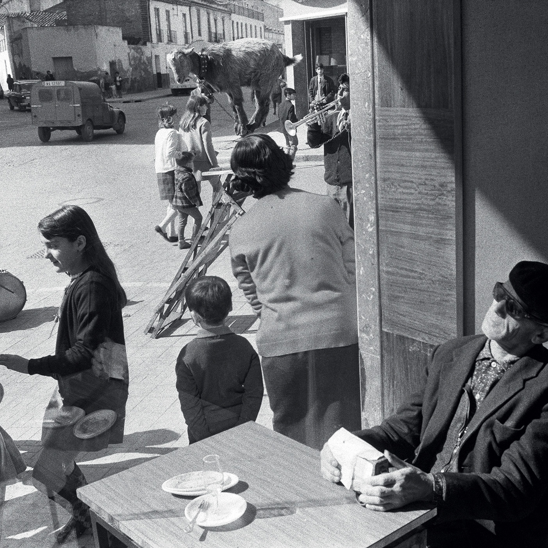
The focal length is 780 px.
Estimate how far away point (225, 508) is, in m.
2.09
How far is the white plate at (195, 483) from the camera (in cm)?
225.8
